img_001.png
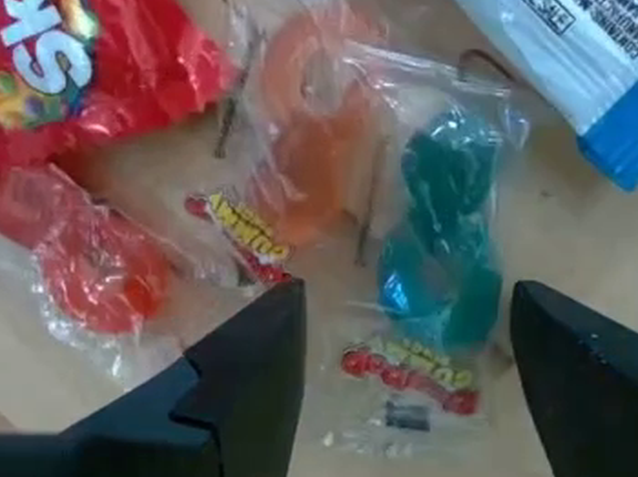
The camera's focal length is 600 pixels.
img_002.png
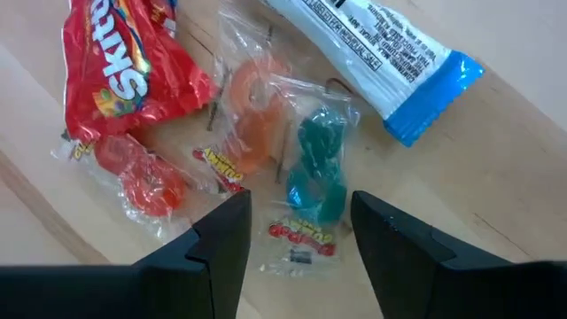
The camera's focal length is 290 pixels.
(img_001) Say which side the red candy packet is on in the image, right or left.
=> left
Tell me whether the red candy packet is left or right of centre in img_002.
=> left
